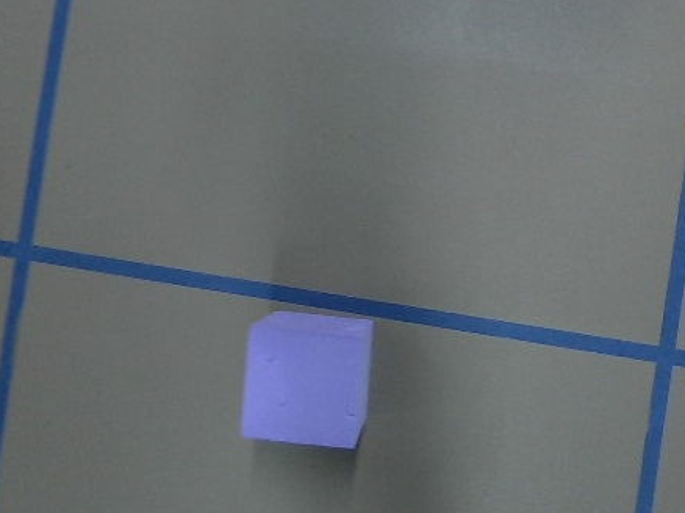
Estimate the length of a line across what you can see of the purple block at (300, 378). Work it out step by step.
Actual size ≈ 6.7 cm
Edge pixels: (246, 374), (368, 384)
Apparent size = √((368 − 246)² + (384 − 374)²) = 122 px
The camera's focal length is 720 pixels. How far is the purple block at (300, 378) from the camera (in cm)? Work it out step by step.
Depth = focal length × actual size ÷ apparent size = 720 × 6.7 ÷ 122 = 39.5 cm
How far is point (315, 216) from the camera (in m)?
0.479
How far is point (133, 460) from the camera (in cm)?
48.2
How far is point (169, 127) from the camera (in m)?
0.484
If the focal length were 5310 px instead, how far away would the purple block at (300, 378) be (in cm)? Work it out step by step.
Depth = focal length × actual size ÷ apparent size = 5310 × 6.7 ÷ 122 = 291.6 cm
